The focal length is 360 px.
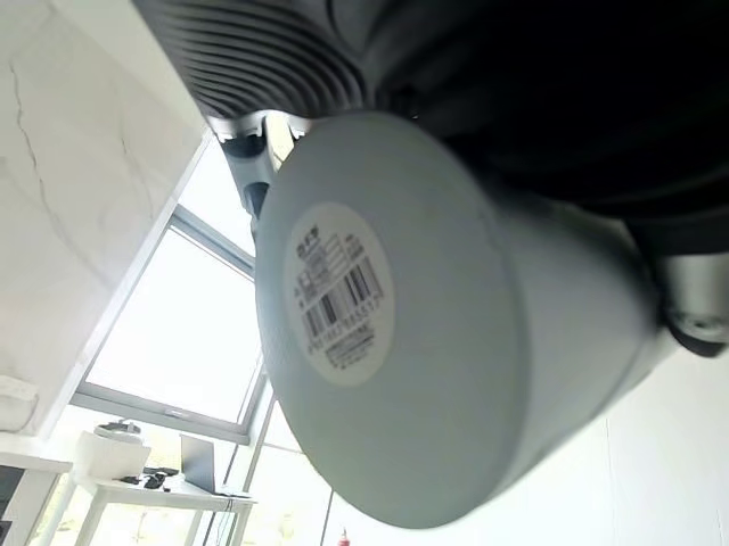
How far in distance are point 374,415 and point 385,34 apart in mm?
69

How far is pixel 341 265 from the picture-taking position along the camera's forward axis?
76mm

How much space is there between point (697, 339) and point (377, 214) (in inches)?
3.34

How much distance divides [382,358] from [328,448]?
3.0cm

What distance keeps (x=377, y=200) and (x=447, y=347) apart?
31mm

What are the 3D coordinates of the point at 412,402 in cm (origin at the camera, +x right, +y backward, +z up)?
(0.8, -6.7, -2.1)

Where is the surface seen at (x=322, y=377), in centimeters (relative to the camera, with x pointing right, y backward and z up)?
(-1.2, -8.3, -2.0)

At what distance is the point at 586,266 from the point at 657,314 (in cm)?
3.5

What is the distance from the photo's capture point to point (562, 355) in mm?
60

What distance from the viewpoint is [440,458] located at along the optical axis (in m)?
0.065

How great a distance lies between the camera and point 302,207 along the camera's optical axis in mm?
81

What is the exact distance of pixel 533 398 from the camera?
0.181 feet

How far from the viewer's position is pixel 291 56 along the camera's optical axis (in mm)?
70

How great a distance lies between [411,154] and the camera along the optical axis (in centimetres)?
6.2

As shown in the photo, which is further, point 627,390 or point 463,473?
point 627,390

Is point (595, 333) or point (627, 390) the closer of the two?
point (595, 333)

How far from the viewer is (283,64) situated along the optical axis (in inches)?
2.87

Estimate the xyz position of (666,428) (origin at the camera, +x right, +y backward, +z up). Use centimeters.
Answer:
(89.5, -107.5, -41.6)

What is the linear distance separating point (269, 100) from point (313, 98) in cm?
1.3

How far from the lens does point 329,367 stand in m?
0.081
